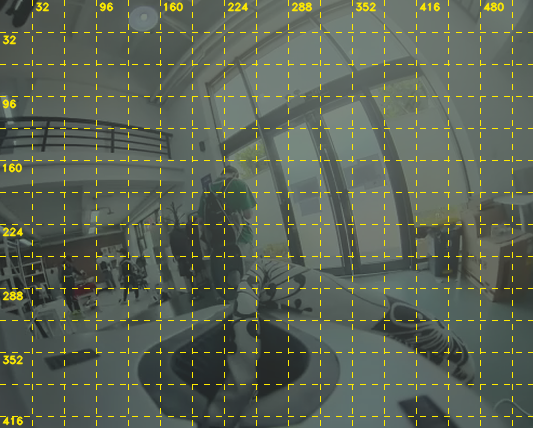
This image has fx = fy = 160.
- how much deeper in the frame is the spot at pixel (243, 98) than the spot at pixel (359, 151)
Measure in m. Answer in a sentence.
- Subtracting the depth of the spot at pixel (359, 151) from that of the spot at pixel (243, 98) gives 0.79 meters.
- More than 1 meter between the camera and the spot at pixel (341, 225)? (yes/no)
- yes
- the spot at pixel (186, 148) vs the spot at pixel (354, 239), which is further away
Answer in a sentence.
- Looking at the spot at pixel (186, 148) and the spot at pixel (354, 239), the one further back is the spot at pixel (186, 148).
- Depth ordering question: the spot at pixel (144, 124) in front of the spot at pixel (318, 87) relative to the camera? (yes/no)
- no
